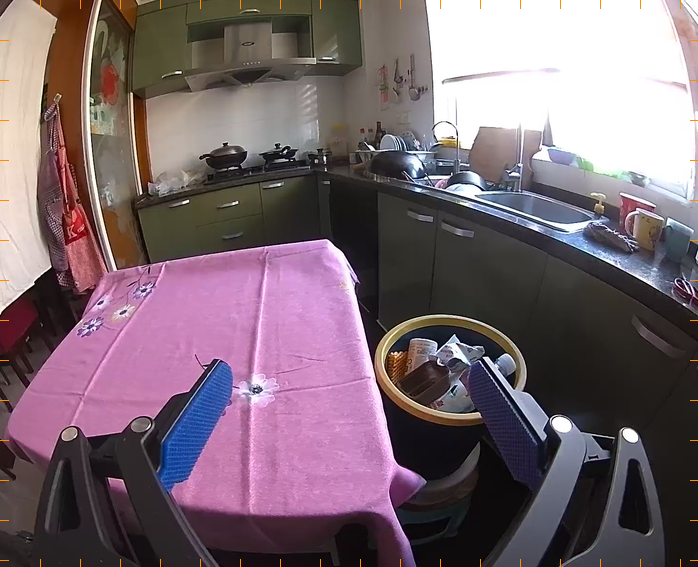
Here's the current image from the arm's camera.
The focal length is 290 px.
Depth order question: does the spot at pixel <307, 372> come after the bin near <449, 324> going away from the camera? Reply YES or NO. NO
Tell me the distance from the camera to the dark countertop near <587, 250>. Roughly 42.7 centimeters.
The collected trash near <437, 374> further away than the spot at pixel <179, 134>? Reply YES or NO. NO
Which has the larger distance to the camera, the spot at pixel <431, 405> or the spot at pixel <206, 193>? I think the spot at pixel <206, 193>.
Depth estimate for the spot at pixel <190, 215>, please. Maybe 169.3 centimeters.
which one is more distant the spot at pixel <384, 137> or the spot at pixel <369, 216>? The spot at pixel <384, 137> is the farther one.
